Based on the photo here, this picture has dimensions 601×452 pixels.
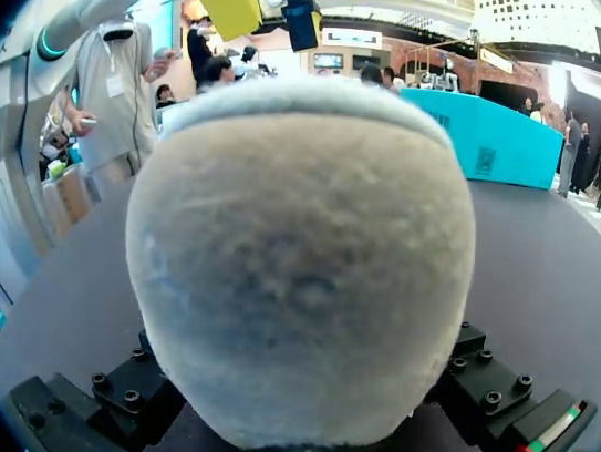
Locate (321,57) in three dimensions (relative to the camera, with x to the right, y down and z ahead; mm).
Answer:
(444, -4053, 4514)

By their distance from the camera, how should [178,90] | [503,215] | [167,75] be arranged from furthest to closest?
[178,90] → [167,75] → [503,215]

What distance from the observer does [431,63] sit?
160.03 inches

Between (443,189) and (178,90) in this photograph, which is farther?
(178,90)

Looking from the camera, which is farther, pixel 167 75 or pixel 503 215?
pixel 167 75

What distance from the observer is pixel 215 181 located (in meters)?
0.04

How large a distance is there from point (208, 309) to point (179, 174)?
0.96 inches

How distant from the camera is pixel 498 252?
0.536 feet

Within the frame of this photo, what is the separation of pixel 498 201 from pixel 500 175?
0.10 metres

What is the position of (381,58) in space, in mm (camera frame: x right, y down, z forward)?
(1907, -4123, 4368)

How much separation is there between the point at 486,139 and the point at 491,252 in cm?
22.6

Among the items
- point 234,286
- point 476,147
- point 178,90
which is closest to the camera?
point 234,286

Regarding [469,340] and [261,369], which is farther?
[469,340]

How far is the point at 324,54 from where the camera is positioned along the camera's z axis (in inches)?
176.47

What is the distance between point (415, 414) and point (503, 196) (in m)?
0.35

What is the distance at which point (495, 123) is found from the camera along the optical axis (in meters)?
0.25

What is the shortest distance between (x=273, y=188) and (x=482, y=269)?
0.20 meters

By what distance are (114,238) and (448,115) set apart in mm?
549

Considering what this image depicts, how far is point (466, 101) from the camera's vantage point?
0.872ft

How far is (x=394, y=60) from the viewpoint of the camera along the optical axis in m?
4.36

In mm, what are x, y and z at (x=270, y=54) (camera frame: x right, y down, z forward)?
(-763, -4027, 4393)

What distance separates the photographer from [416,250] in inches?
1.45

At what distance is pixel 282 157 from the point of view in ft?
0.12
